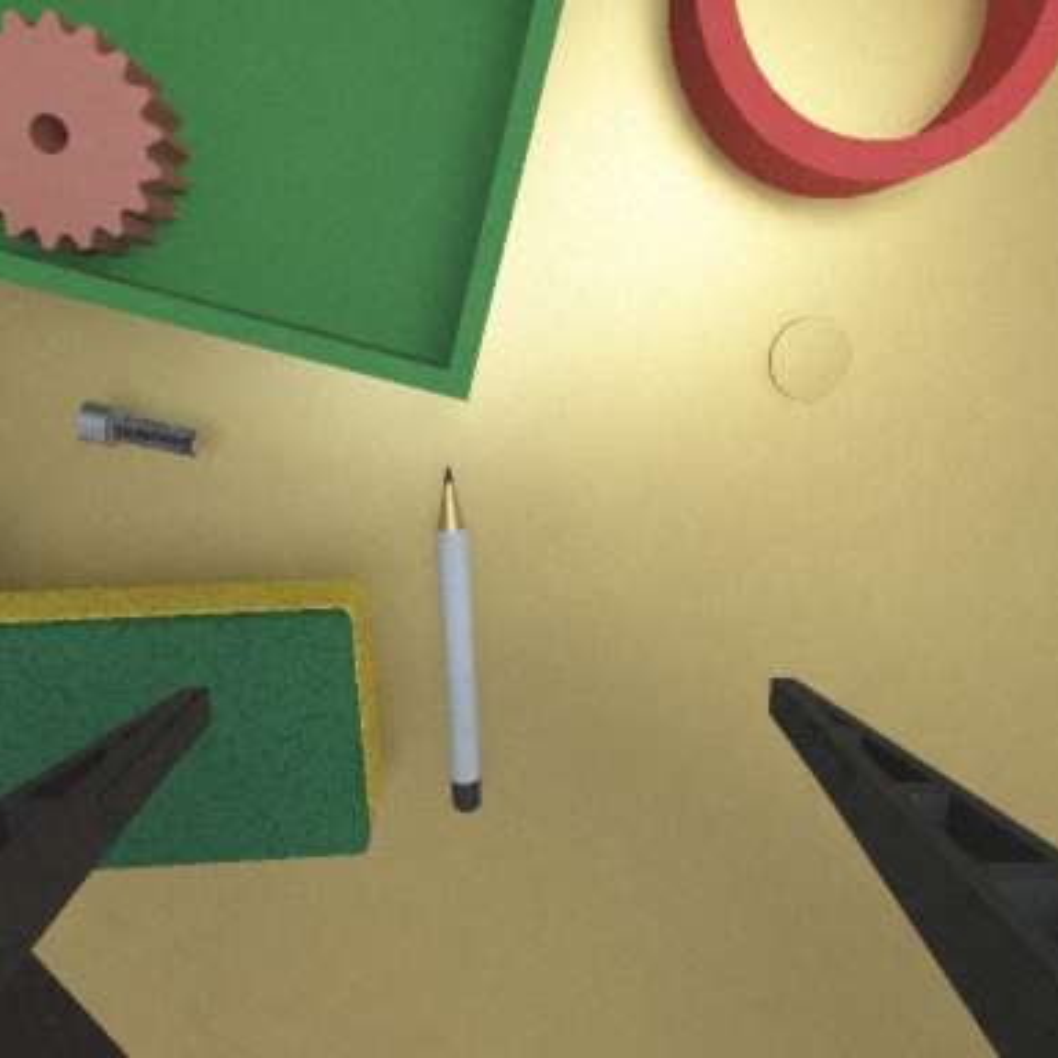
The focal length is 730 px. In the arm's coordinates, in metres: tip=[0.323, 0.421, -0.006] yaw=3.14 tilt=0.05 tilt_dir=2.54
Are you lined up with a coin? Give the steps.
Coin: at (808, 359)
Spot straight below the gripper: (487, 562)
Offset right in the image ≈ 0.093 m
Offset up in the image ≈ 0.059 m
Image right, in the arm's axes = (cos(yaw), sin(yaw)) = (cos(3.14), sin(3.14)) = (-1.000, 0.002)
Image up, in the arm's axes = (-sin(yaw), cos(yaw)) = (-0.002, -1.000)
Move = offset right · image right + offset up · image up = 0.093 · (-1.000, 0.002) + 0.059 · (-0.002, -1.000) = (-0.093, -0.059) m
New position = tip + move = (0.323, 0.421) + (-0.093, -0.059) = (0.230, 0.362) m
Distance to move = √((-0.093)² + (-0.059)²) = 0.110 m
Lined up (within 0.02 m)? 0.110 ≥ 0.02, so no
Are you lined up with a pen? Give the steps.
Pen: at (458, 651)
Spot straight below the gripper: (487, 562)
Offset right in the image ≈ -0.010 m
Offset up in the image ≈ -0.024 m
Image right, in the arm's axes = (cos(yaw), sin(yaw)) = (cos(3.14), sin(3.14)) = (-1.000, 0.002)
Image up, in the arm's axes = (-sin(yaw), cos(yaw)) = (-0.002, -1.000)
Move = offset right · image right + offset up · image up = -0.010 · (-1.000, 0.002) + (-0.024) · (-0.002, -1.000) = (0.010, 0.024) m
New position = tip + move = (0.323, 0.421) + (0.010, 0.024) = (0.333, 0.445) m
Distance to move = √(0.010² + 0.024²) = 0.026 m
Lined up (within 0.02 m)? 0.026 ≥ 0.02, so no
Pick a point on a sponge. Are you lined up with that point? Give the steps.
Sponge: at (128, 654)
Spot straight below the gripper: (487, 562)
Offset right in the image ≈ -0.093 m
Offset up in the image ≈ -0.012 m
Image right, in the arm's axes = (cos(yaw), sin(yaw)) = (cos(3.14), sin(3.14)) = (-1.000, 0.002)
Image up, in the arm's axes = (-sin(yaw), cos(yaw)) = (-0.002, -1.000)
Move = offset right · image right + offset up · image up = -0.093 · (-1.000, 0.002) + (-0.012) · (-0.002, -1.000) = (0.093, 0.012) m
New position = tip + move = (0.323, 0.421) + (0.093, 0.012) = (0.416, 0.433) m
Distance to move = √(0.093² + 0.012²) = 0.094 m
Lined up (within 0.02 m)? 0.094 ≥ 0.02, so no
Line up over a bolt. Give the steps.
Bolt: at (133, 428)
Spot straight below the gripper: (487, 562)
Offset right in the image ≈ -0.095 m
Offset up in the image ≈ 0.044 m
Image right, in the arm's axes = (cos(yaw), sin(yaw)) = (cos(3.14), sin(3.14)) = (-1.000, 0.002)
Image up, in the arm's axes = (-sin(yaw), cos(yaw)) = (-0.002, -1.000)
Move = offset right · image right + offset up · image up = -0.095 · (-1.000, 0.002) + 0.044 · (-0.002, -1.000) = (0.095, -0.044) m
New position = tip + move = (0.323, 0.421) + (0.095, -0.044) = (0.418, 0.377) m
Distance to move = √(0.095² + (-0.044)²) = 0.105 m
Lined up already (within 0.02 m)? 0.105 ≥ 0.02, so no
